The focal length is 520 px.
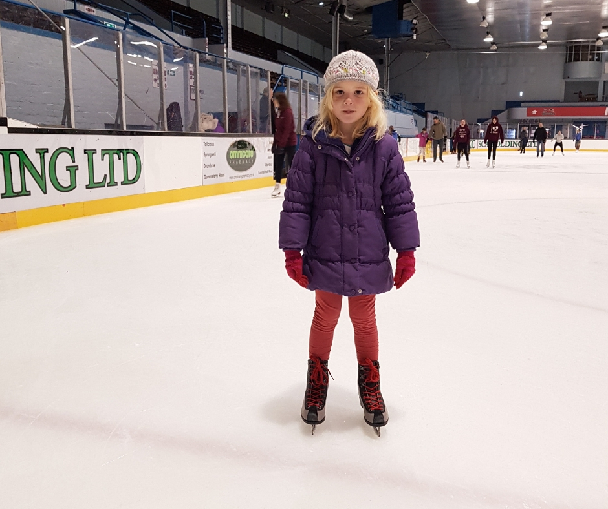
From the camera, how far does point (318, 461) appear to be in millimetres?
1268

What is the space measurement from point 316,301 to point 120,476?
0.66 metres

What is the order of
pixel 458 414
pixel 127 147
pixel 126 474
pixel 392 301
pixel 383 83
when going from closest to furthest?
pixel 126 474 → pixel 458 414 → pixel 392 301 → pixel 127 147 → pixel 383 83

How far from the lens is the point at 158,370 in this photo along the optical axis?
1.75m

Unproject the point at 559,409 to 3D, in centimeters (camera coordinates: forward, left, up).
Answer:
(150, -74, -45)

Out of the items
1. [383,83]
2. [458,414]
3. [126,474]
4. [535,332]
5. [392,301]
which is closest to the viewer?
[126,474]

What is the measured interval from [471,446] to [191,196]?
6.04 metres

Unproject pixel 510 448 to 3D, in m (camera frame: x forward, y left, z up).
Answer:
(1.32, -0.52, -0.49)

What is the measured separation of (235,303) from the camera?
2.46 metres

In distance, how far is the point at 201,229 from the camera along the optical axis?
446 cm

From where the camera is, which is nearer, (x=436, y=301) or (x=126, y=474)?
(x=126, y=474)

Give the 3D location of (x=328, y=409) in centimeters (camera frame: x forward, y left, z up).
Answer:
(153, -7, -46)

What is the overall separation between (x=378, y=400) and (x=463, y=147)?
41.7 feet

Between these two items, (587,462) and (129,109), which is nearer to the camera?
(587,462)

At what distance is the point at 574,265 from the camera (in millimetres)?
3117

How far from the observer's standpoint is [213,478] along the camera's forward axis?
1199 mm

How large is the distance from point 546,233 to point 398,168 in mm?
3258

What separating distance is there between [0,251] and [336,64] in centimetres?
308

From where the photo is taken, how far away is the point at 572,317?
7.40ft

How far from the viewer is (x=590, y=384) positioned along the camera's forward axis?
5.42ft

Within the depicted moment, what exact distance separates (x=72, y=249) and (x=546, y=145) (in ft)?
83.3

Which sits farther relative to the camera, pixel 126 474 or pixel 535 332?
pixel 535 332

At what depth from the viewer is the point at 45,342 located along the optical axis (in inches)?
79.0
